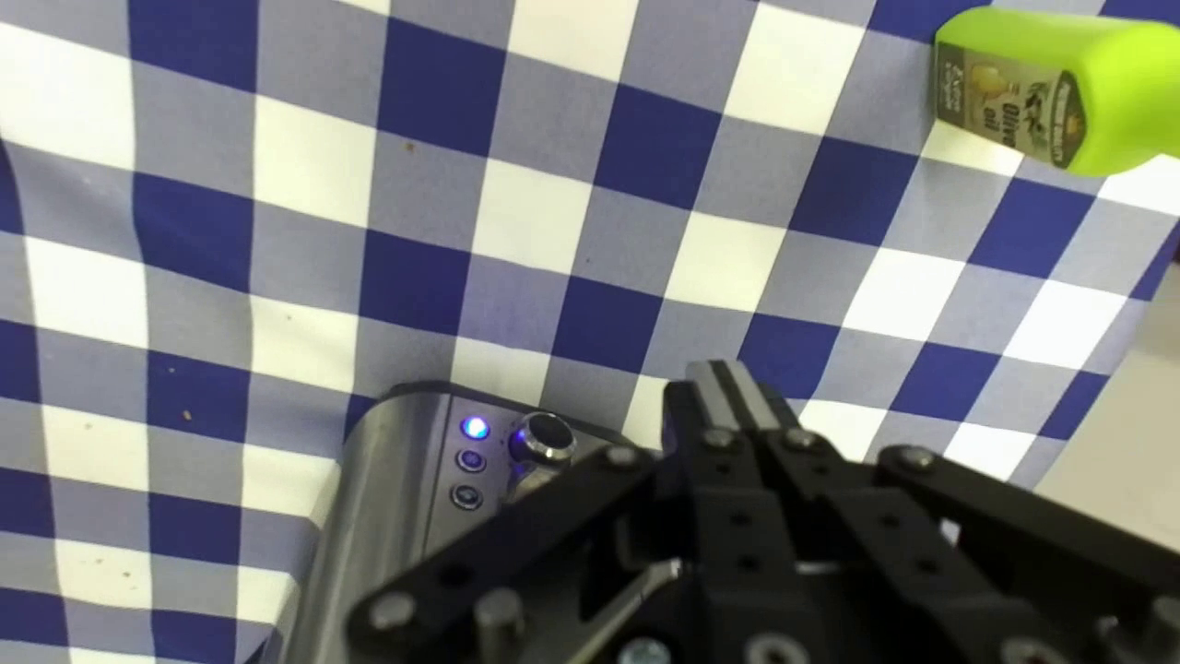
A grasp on the round knob at x=542, y=444 requires a jaw opening of about 27 mm.
The estimated depth of the round knob at x=542, y=444 from the camera is 276 mm.
